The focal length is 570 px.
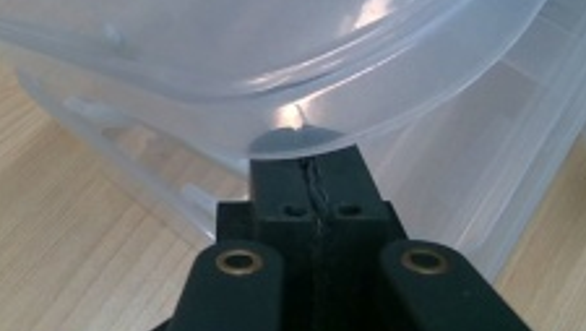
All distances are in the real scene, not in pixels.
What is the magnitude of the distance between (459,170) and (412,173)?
0.02 meters

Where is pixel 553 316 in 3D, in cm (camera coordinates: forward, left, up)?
(28.2, -12.2, -7.1)

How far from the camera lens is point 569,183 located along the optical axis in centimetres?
30.6

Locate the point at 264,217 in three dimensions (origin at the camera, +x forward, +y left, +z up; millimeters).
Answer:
(83, 4, -7)

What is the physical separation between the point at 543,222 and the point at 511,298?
0.141 feet

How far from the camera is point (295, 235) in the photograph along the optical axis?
83 millimetres

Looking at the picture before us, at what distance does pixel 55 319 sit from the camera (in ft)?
0.86

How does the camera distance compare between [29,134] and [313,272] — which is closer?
[313,272]

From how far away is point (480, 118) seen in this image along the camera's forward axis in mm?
315

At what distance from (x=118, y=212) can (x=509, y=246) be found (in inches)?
7.70

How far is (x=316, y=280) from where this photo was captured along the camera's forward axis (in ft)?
0.28

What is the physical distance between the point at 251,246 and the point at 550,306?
248mm

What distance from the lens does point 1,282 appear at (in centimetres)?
26.6

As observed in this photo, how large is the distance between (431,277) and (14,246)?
0.839 ft

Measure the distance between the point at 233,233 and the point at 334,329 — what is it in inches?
0.83

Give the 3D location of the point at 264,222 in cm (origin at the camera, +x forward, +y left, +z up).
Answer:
(8.2, 0.4, -0.8)

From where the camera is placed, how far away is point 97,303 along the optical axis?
266mm

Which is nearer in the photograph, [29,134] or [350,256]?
[350,256]

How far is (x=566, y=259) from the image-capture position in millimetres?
293

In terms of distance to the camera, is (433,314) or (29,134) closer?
(433,314)

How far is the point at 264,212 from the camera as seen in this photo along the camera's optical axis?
3.29 inches
